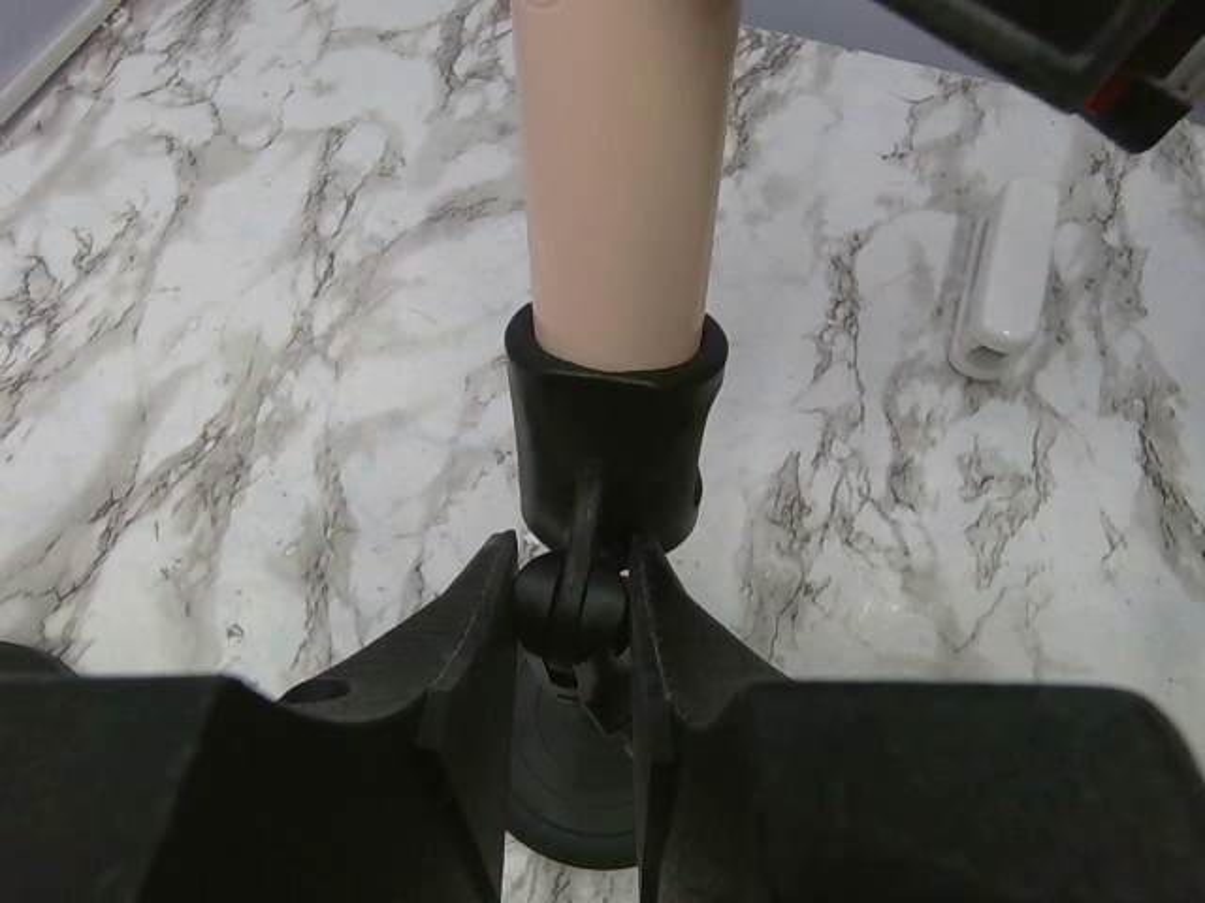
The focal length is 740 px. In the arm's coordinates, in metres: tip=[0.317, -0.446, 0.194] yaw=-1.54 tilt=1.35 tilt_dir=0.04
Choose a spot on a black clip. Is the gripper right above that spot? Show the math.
Black clip: at (612, 424)
Where the gripper would land: (575, 553)
Gap right in the picture ≈ 0.008 m
Gap up in the picture ≈ 0.012 m
Picture right, in the arm's axes = (cos(yaw), sin(yaw)) = (cos(-1.54), sin(-1.54)) = (0.031, -1.000)
Picture up, in the arm's axes = (-sin(yaw), cos(yaw)) = (1.000, 0.031)
Move = gap right · picture right + gap up · picture up = 0.008 · (0.031, -1.000) + 0.012 · (1.000, 0.031) = (0.012, -0.008) m
Goal = tip + move = (0.317, -0.446) + (0.012, -0.008) = (0.329, -0.454) m
Distance to move = √(0.012² + (-0.008)²) = 0.014 m
Lined up (within 0.02 m)? 0.014 < 0.02, so yes
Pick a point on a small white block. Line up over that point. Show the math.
Small white block: at (998, 283)
Where the gripper would land: (575, 553)
Gap right in the picture ≈ 0.191 m
Gap up in the picture ≈ 0.184 m
Picture right, in the arm's axes = (cos(yaw), sin(yaw)) = (cos(-1.54), sin(-1.54)) = (0.031, -1.000)
Picture up, in the arm's axes = (-sin(yaw), cos(yaw)) = (1.000, 0.031)
Move = gap right · picture right + gap up · picture up = 0.191 · (0.031, -1.000) + 0.184 · (1.000, 0.031) = (0.190, -0.185) m
Goal = tip + move = (0.317, -0.446) + (0.190, -0.185) = (0.507, -0.631) m
Distance to move = √(0.190² + (-0.185)²) = 0.265 m
Lined up before the move (within 0.02 m)? 0.265 ≥ 0.02, so no
